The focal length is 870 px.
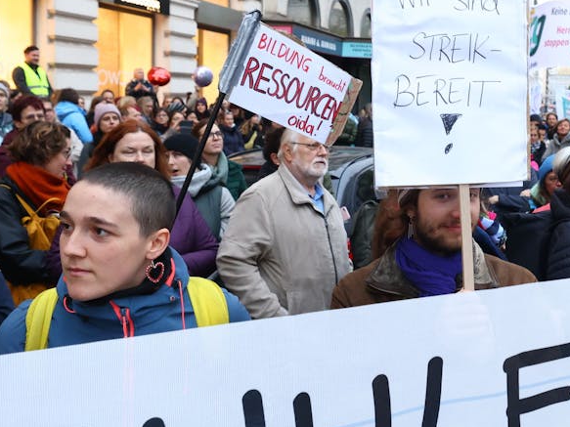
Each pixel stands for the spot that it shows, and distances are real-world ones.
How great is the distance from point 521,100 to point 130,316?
1.11m

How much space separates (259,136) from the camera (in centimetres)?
996

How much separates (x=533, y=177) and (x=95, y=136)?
4716 mm

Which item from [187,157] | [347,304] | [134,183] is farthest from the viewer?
[187,157]

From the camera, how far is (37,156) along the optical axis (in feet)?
13.7

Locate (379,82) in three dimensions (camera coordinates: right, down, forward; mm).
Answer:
(240, -327, 2176)

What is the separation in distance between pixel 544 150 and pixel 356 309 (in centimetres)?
1340

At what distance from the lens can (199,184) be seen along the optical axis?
4.85 metres

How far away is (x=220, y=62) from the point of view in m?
19.9

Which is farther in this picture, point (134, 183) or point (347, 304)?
point (347, 304)

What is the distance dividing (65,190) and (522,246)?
207 centimetres

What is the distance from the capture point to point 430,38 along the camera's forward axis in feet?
7.17

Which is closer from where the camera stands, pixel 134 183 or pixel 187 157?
pixel 134 183

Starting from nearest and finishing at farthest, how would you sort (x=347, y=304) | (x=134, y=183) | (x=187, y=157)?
1. (x=134, y=183)
2. (x=347, y=304)
3. (x=187, y=157)

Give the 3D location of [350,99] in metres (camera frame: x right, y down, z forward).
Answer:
(0.32, -0.54, 4.16)

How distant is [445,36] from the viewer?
2.19m

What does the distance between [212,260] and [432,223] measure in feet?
5.86

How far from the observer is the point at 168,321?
203cm

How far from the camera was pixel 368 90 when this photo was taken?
25.3 m

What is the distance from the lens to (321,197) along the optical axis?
3.93 metres

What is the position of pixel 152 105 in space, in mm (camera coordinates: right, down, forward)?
(-1564, -1320, 11223)

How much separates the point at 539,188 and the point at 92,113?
5.78 m
